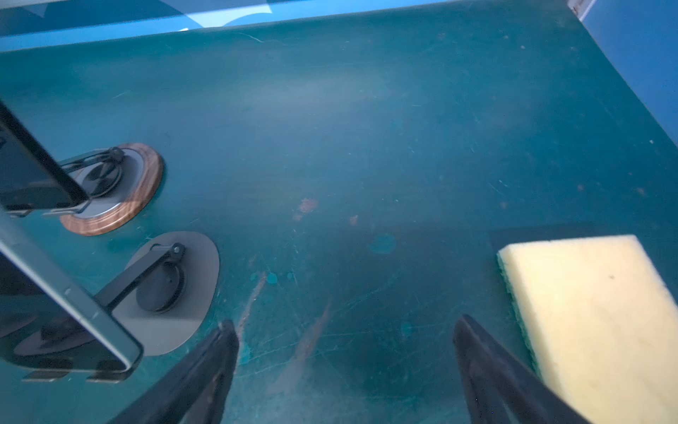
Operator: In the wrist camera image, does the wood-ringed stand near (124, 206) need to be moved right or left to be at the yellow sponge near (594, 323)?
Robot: right
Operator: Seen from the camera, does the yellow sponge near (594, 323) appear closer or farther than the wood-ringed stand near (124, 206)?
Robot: closer
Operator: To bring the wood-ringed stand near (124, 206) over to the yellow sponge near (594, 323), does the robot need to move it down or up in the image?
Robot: down
